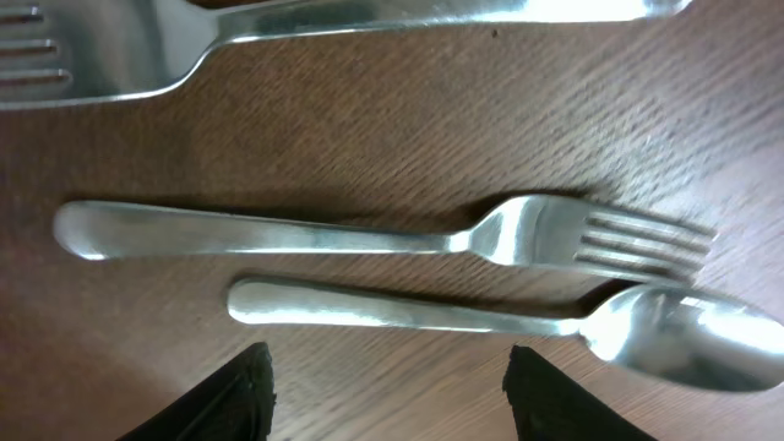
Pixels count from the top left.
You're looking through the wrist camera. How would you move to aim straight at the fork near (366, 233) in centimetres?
0.7 cm to the left, 1.4 cm up
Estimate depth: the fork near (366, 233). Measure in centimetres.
12.7 cm
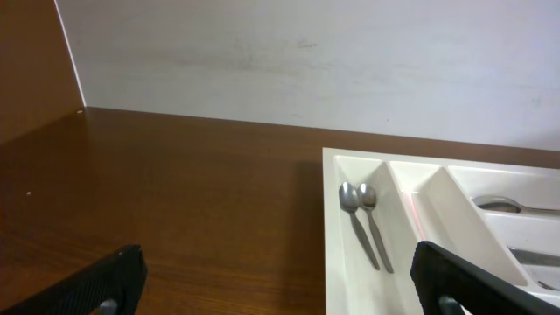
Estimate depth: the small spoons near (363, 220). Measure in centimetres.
36.9 cm
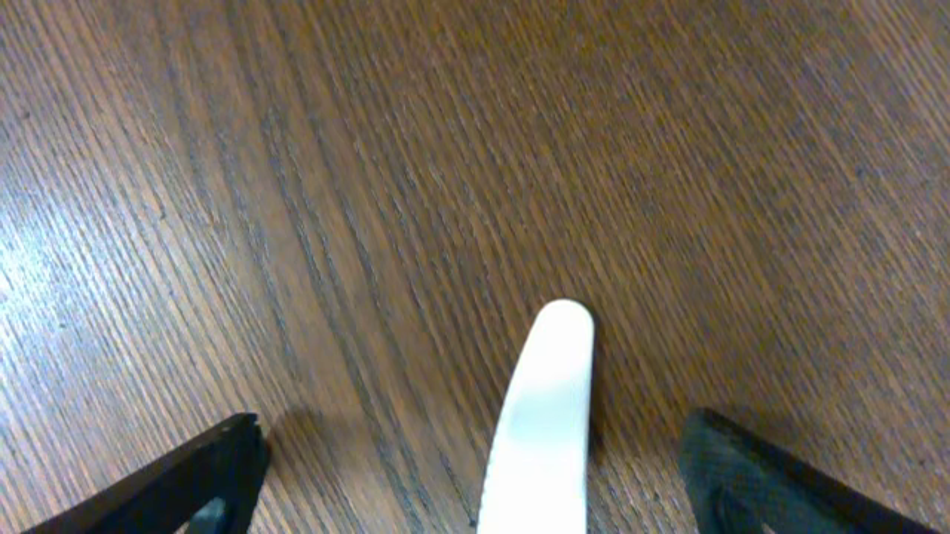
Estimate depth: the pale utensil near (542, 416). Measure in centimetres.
9.8 cm
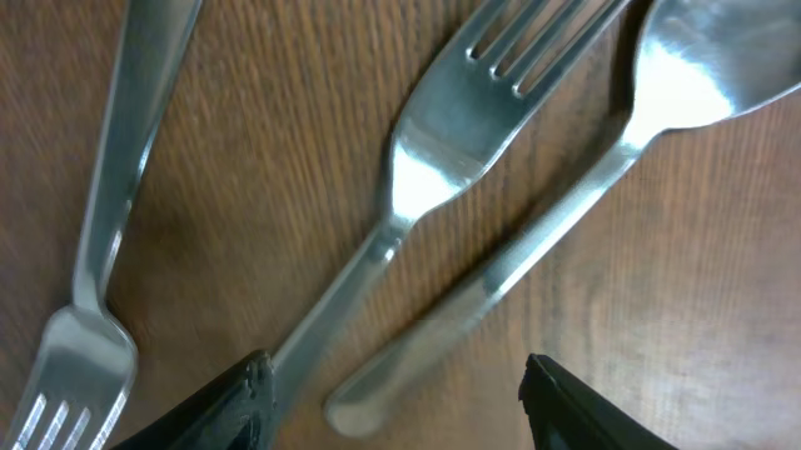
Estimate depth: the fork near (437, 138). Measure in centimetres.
9.9 cm
